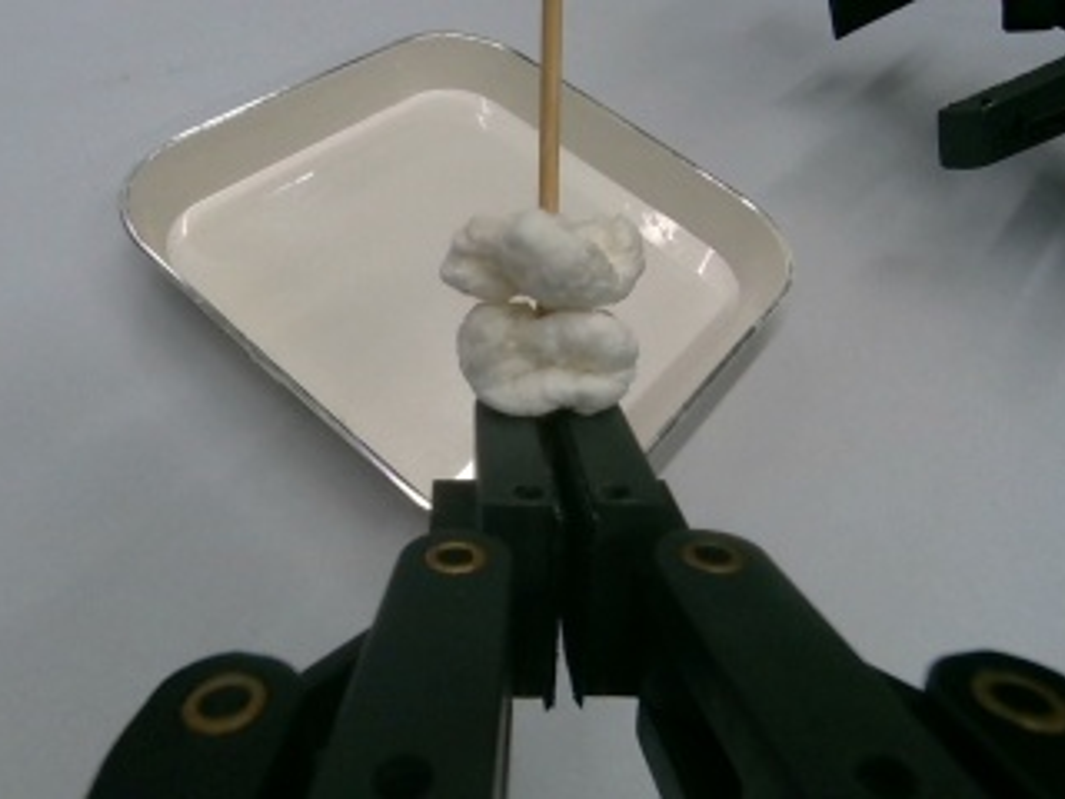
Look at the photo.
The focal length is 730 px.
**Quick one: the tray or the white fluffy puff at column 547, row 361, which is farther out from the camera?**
The tray

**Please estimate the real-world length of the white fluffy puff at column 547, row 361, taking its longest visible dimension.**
2.4cm

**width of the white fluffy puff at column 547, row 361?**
1.3cm

